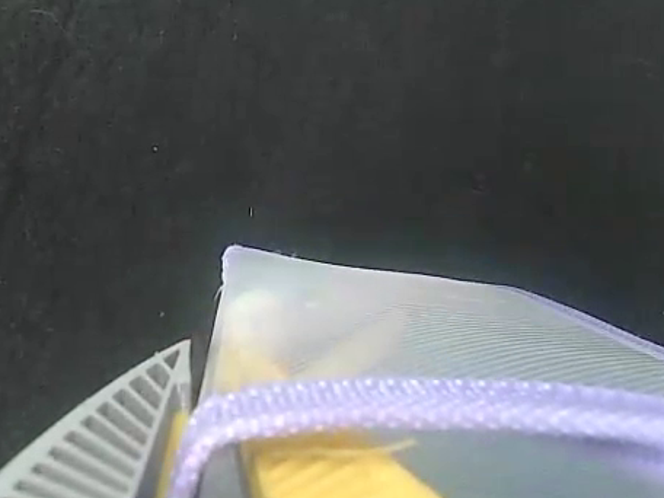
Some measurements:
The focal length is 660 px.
**Depth to the point at (159, 268), please.**
Roughly 26.1 cm

**how far apart the point at (364, 453) and the point at (114, 325)**
Roughly 19.2 cm

**I'm wondering how far the point at (275, 414) is from the point at (329, 475).**
Roughly 1.1 cm

**For the point at (95, 444) and the point at (99, 185), which is farther from the camera?**
The point at (99, 185)

**The point at (364, 453) — depth?**
Roughly 8.9 cm

**What depth would a depth sensor at the camera report for the point at (329, 475)?**
Roughly 8.6 cm

